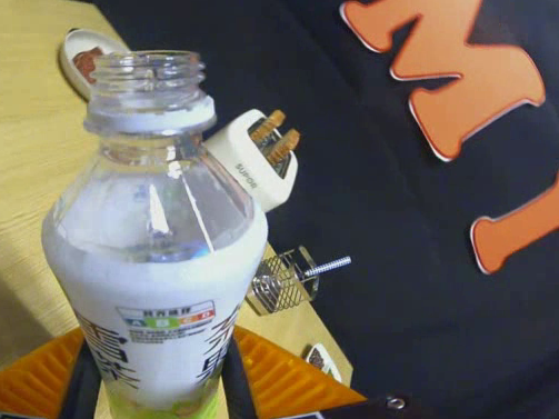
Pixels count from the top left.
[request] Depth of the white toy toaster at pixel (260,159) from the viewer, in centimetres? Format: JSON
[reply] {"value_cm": 41.9}
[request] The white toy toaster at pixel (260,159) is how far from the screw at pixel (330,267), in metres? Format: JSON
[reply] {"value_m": 0.258}
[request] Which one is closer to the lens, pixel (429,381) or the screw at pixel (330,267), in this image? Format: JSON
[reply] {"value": "screw at pixel (330,267)"}
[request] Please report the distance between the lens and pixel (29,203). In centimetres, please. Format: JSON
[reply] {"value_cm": 30.4}
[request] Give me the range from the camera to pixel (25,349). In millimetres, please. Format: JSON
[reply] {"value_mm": 220}
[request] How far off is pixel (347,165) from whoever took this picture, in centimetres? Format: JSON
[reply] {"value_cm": 65.1}
